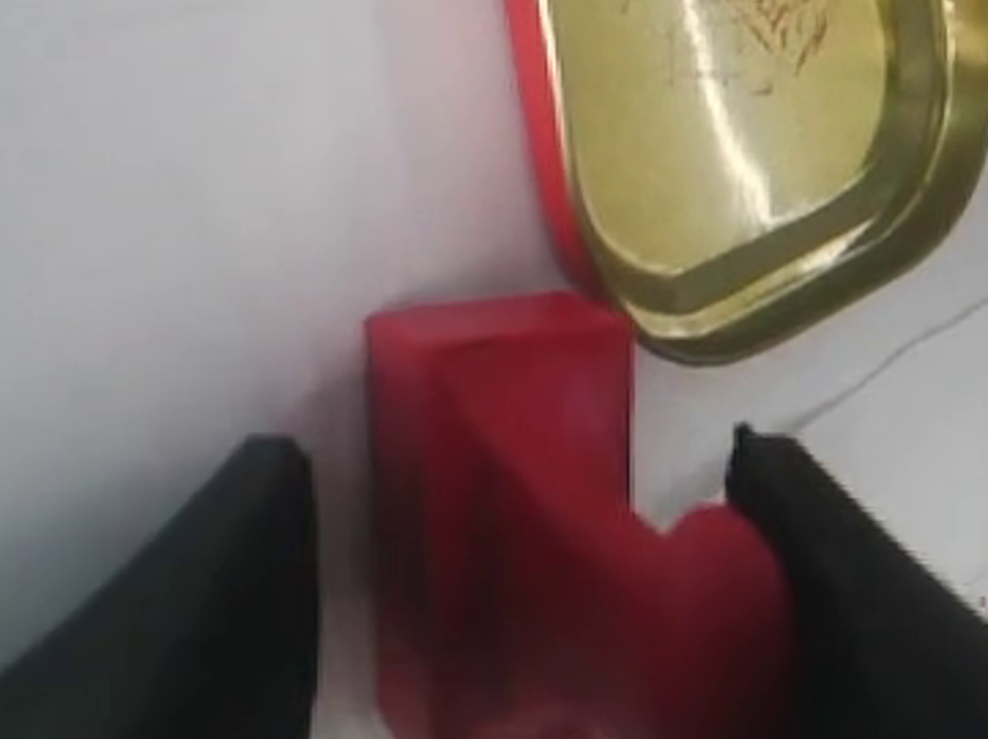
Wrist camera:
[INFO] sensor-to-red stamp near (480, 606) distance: 12 cm
